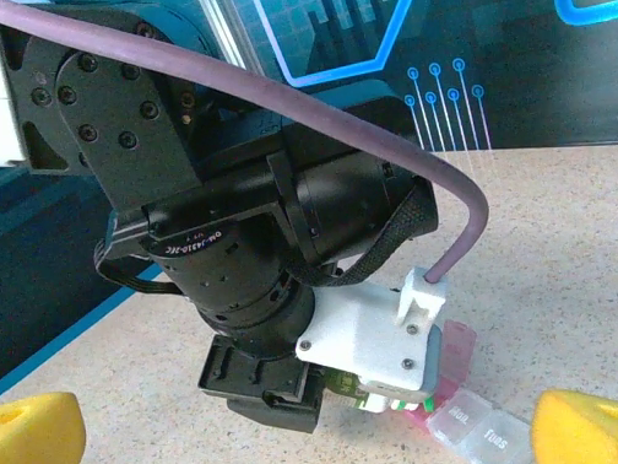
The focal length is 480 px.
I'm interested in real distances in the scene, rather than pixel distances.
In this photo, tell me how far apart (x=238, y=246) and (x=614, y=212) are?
1.358 feet

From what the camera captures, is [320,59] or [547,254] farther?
[320,59]

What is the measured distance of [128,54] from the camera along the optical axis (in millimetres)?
132

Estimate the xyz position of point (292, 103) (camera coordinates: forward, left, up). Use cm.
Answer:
(13.7, 0.5, 3.7)

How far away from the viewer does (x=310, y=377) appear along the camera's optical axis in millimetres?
275

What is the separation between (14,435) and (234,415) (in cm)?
37.9

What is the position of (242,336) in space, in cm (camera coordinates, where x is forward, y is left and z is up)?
(24.7, 3.5, -5.4)

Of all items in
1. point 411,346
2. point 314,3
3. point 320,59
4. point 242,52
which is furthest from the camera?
point 242,52

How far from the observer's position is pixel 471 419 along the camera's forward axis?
309mm

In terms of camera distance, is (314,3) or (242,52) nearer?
(314,3)

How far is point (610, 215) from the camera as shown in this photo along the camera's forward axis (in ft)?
1.51

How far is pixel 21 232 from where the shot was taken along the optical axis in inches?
27.11

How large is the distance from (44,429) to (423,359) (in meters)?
0.21

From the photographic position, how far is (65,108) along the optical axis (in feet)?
0.54

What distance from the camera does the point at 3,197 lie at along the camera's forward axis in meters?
0.67

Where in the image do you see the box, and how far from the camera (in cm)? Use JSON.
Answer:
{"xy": [481, 430], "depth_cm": 30.1}

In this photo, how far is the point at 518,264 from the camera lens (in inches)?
17.79

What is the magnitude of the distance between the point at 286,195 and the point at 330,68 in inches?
26.01
